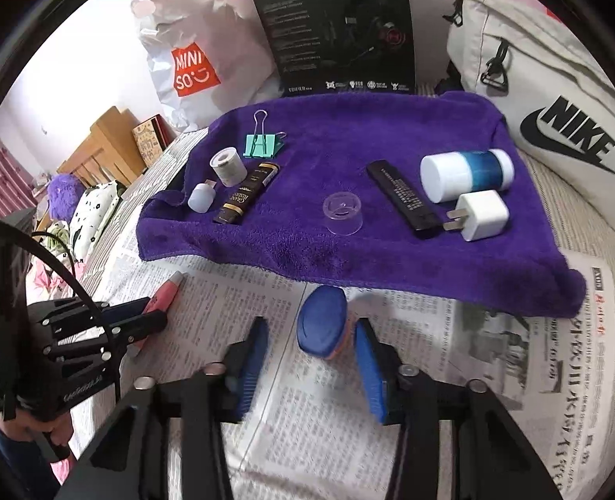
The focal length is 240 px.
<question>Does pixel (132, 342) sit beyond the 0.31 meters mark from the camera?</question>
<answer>No.</answer>
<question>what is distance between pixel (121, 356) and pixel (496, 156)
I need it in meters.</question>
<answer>0.307</answer>
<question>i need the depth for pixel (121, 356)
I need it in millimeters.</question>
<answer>114</answer>
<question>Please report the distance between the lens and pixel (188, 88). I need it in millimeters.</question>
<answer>280</answer>
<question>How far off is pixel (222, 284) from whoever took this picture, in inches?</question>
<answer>7.0</answer>
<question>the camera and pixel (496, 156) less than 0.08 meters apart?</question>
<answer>No.</answer>
